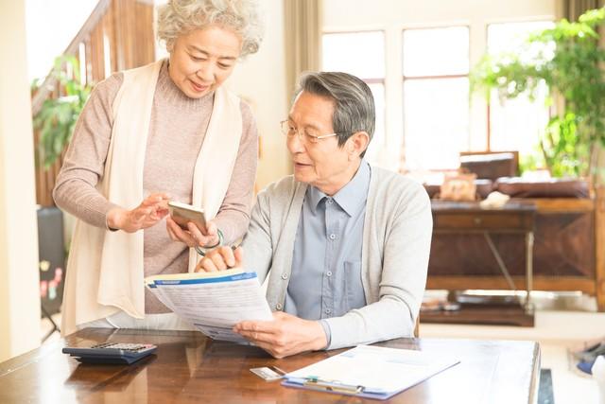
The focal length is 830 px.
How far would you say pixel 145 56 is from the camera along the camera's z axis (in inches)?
363

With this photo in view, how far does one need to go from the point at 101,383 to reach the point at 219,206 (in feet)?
2.25

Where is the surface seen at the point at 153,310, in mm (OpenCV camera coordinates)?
(-385, 281, 2158)

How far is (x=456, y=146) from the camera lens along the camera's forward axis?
1114cm

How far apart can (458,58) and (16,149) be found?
8339 mm

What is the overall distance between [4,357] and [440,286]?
11.3 ft

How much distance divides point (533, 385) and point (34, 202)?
270 centimetres

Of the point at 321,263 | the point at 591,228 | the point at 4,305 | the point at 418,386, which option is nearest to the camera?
the point at 418,386

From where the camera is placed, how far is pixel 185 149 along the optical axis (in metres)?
2.17

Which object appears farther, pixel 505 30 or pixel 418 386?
pixel 505 30

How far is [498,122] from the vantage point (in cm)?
1087

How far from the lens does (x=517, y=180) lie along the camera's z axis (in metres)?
6.29

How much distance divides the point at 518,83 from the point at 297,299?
6816mm

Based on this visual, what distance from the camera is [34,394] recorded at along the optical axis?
5.04 feet

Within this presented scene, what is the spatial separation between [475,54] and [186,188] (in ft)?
30.1

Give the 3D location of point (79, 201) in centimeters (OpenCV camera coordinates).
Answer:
(-54, 0, 202)

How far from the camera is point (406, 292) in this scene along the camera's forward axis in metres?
1.97

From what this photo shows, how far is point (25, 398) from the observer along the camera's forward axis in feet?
4.93

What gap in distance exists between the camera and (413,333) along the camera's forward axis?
6.78 ft

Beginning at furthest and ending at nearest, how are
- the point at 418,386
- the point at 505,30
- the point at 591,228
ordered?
the point at 505,30
the point at 591,228
the point at 418,386

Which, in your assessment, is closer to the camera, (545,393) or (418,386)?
(418,386)

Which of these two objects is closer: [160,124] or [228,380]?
[228,380]

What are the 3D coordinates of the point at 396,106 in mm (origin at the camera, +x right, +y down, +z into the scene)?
(1254, -1272, 11125)
